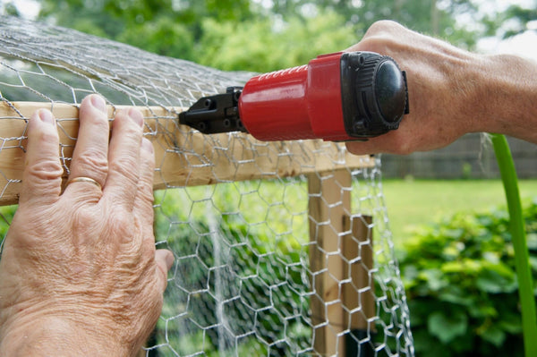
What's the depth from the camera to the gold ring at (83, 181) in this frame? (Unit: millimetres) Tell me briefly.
The depth of the gold ring at (83, 181) is 429 millimetres.
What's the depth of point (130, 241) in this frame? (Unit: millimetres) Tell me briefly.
The depth of point (130, 241) is 438 millimetres.
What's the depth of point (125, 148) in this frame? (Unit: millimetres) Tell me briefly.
The depth of point (125, 148) is 456 millimetres.
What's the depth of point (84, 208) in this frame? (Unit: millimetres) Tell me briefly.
The depth of point (84, 208) is 421 millimetres.
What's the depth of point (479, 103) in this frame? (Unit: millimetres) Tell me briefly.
The depth of point (479, 103) is 524 millimetres.
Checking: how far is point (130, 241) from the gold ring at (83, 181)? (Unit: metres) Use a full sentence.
Between point (130, 241) and the gold ring at (83, 181), the distance is 0.048 metres.
